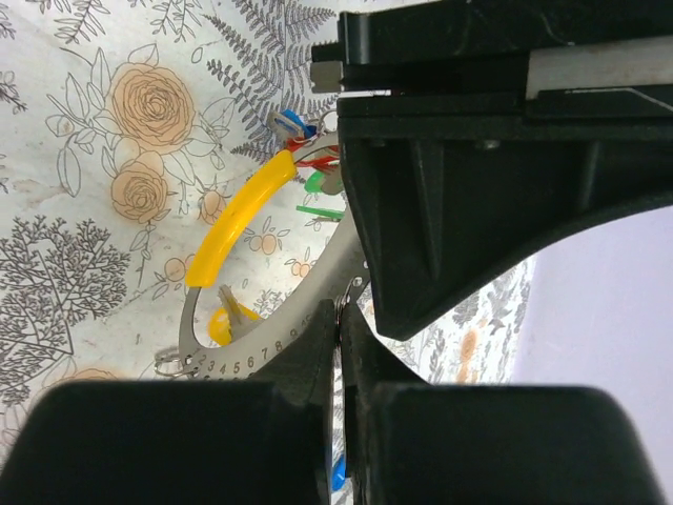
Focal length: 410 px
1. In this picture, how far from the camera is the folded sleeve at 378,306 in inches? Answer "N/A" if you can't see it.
N/A
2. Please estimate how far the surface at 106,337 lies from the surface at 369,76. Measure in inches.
6.8
